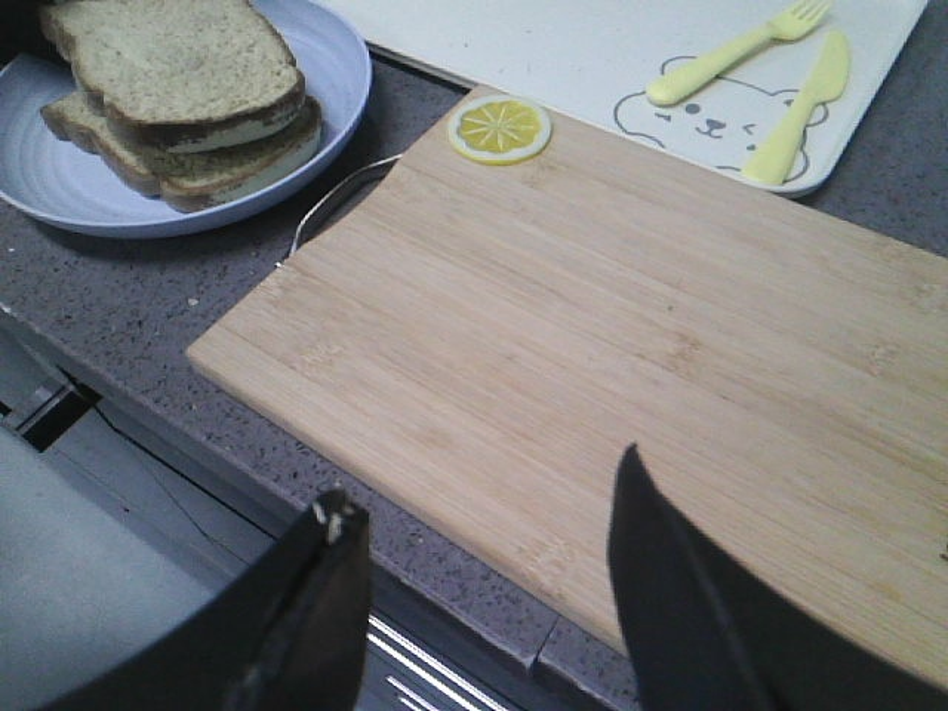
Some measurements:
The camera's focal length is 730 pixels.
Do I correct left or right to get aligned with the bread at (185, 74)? Going by the photo, left.
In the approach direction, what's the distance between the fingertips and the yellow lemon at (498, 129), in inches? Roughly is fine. Roughly 13 in ahead of the tips.
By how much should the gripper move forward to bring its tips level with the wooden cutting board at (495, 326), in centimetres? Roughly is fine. That'd be 22 cm.
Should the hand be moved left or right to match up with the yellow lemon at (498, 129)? I'm going with right.
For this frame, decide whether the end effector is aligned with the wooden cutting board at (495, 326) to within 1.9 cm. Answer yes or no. No
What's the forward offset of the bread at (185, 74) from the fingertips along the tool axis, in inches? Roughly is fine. 12 in ahead.
